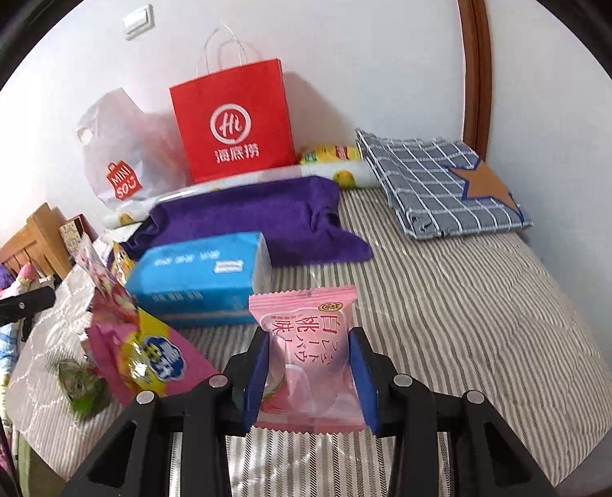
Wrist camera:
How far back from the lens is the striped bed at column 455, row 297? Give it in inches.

9.0 in

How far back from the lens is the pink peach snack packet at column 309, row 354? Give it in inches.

3.9 in

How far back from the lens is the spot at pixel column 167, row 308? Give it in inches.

8.4 in

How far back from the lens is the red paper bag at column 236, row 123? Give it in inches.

17.1 in

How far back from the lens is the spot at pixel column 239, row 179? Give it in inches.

18.0 in

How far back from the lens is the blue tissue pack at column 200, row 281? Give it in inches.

8.1 in

